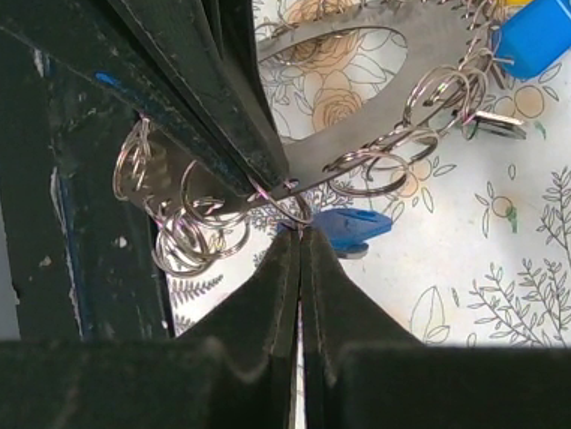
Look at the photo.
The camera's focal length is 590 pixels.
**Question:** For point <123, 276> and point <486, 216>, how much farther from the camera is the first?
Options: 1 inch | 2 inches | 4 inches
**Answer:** 4 inches

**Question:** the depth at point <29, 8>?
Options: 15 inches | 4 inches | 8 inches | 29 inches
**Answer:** 4 inches

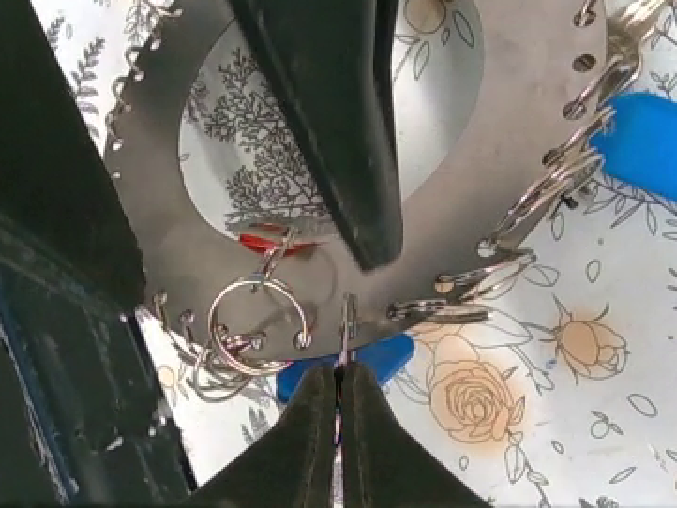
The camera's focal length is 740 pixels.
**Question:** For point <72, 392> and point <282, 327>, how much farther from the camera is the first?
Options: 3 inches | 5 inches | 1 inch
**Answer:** 5 inches

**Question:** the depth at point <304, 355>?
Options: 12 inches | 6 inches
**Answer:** 6 inches

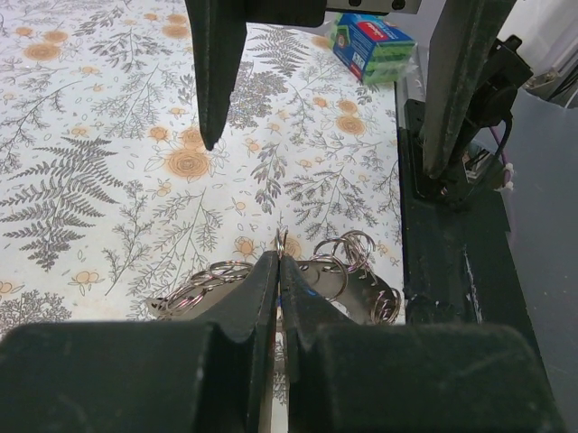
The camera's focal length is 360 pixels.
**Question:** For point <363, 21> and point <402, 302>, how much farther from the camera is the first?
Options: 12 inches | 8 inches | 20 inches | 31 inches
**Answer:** 8 inches

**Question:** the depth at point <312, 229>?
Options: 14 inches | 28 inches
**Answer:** 14 inches

